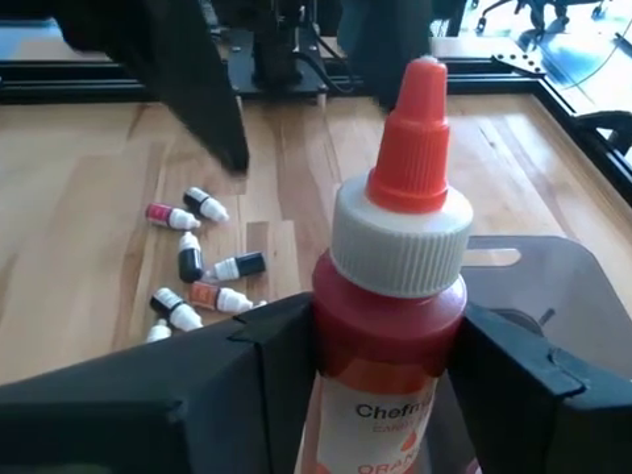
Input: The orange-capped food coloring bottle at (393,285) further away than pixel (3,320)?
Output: no
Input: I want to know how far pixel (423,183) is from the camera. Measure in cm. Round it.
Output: about 7 cm
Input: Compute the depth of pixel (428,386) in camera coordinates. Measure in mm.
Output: about 89 mm
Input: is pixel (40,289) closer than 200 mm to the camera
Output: no
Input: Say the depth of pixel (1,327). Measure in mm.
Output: about 330 mm
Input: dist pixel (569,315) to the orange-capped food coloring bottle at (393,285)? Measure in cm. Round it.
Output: about 31 cm
